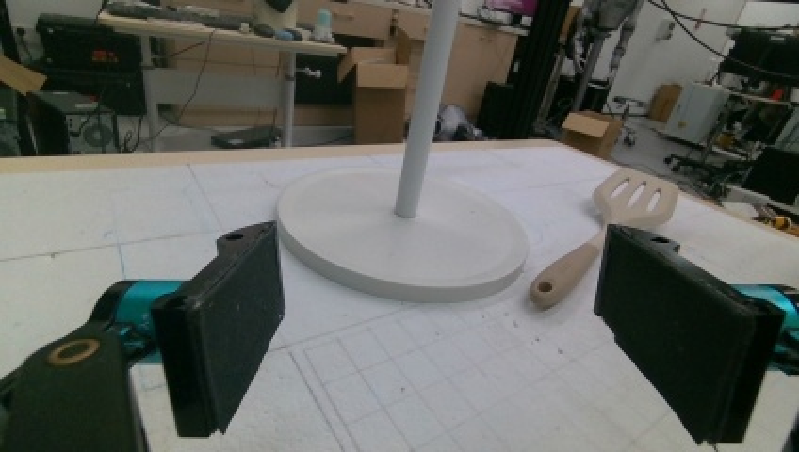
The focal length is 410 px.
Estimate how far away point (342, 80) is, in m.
2.512
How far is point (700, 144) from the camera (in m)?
3.803
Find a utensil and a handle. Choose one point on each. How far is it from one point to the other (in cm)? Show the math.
Utensil: pixel (634, 196), depth ≈ 46.5 cm
Handle: pixel (558, 277), depth ≈ 28.6 cm
Difference in the image plane ≈ 17.1 cm
Depth difference = 46.5 - 28.6 = 17.9 cm
Total distance = √(difference in the image plane² + depth difference²) = √(17.1² + 17.9²) = 24.8 cm
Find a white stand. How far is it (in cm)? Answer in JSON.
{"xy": [440, 249], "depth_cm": 30.5}
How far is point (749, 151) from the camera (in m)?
3.418
